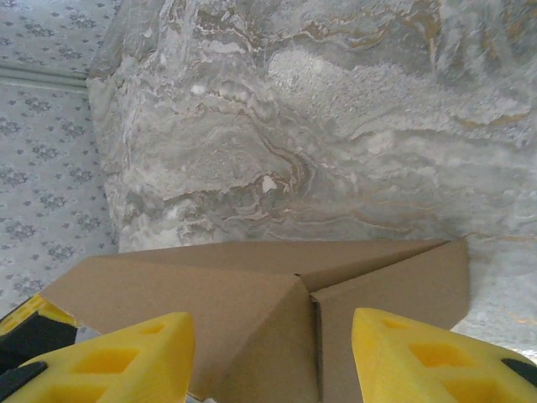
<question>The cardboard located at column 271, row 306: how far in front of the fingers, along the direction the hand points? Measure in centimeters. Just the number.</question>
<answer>1.4</answer>
